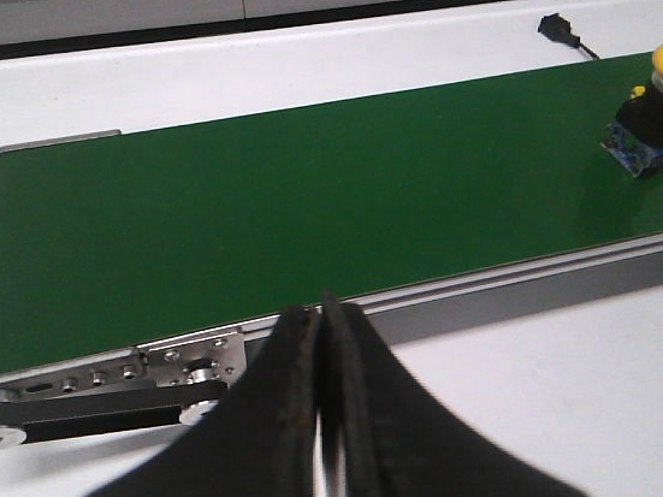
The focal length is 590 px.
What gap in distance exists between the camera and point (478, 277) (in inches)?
12.99

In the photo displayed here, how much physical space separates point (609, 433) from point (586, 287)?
8.8cm

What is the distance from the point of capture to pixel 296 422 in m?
0.076

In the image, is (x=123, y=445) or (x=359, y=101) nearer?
(x=123, y=445)

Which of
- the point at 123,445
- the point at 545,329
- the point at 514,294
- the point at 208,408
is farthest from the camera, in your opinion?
the point at 545,329

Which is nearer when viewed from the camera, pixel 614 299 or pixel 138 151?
pixel 138 151

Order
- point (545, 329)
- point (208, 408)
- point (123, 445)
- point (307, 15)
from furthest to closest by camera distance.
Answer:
1. point (307, 15)
2. point (545, 329)
3. point (123, 445)
4. point (208, 408)

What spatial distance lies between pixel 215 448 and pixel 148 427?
0.968ft

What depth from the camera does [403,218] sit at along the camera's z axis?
347mm

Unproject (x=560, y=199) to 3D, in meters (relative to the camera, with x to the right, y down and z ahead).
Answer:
(0.137, -0.030, 0.359)

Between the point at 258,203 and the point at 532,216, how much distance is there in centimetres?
16.2

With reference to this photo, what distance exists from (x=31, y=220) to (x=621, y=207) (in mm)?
344

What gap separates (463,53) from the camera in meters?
0.545

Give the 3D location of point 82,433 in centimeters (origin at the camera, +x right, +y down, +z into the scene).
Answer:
(-12.4, 9.2, 30.1)

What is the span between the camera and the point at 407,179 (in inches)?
14.29

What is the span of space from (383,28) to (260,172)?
0.278m

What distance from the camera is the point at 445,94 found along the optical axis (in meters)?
0.407

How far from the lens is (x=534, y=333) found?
38.7 cm

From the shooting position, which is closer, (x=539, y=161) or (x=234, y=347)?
(x=234, y=347)

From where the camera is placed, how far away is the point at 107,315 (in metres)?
0.304

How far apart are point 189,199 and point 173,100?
0.183m

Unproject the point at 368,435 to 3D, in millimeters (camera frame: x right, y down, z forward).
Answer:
(4, 22, 73)

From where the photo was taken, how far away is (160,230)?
33.5cm
